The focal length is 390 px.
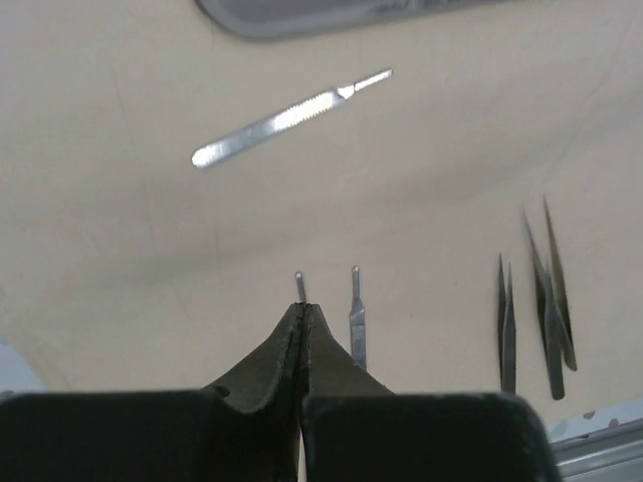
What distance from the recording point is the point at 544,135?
0.236 meters

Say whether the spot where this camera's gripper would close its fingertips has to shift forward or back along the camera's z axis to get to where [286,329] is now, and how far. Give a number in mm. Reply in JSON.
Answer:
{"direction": "back", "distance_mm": 35}

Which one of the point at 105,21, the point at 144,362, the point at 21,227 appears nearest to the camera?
the point at 105,21

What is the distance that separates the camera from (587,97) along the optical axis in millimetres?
232

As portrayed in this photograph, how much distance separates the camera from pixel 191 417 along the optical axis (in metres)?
0.033

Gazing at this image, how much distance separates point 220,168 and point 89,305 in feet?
0.406

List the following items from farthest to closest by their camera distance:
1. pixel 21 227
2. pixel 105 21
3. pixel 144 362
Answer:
pixel 144 362
pixel 21 227
pixel 105 21

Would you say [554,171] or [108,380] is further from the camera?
[108,380]

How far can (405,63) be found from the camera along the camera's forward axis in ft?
0.719

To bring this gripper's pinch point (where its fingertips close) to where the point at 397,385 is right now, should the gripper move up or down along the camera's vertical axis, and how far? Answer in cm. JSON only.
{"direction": "down", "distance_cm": 7.8}

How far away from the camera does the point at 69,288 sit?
0.243 meters

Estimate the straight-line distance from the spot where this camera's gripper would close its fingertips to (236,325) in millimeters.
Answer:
126

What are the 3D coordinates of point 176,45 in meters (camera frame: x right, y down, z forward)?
(-0.081, -0.107, 0.208)

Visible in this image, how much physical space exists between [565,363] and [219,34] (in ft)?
1.046

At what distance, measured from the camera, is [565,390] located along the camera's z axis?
29.6 centimetres

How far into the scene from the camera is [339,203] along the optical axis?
24.0cm

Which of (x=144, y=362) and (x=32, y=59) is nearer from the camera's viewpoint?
(x=32, y=59)

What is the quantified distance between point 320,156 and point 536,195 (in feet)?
0.457

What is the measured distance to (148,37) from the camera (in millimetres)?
206

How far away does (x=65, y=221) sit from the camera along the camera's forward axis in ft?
0.757

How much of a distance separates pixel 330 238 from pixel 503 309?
0.436ft

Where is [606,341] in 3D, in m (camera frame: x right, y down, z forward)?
(0.205, 0.072, 0.286)

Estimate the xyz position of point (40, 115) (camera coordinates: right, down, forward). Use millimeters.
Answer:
(-158, -71, 213)

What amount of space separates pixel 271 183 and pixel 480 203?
131 mm

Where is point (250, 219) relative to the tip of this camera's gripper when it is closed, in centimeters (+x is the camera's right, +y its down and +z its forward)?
(-3.9, -4.0, 9.1)

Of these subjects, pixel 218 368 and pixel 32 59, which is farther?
pixel 218 368

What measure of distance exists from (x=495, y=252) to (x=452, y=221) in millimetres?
38
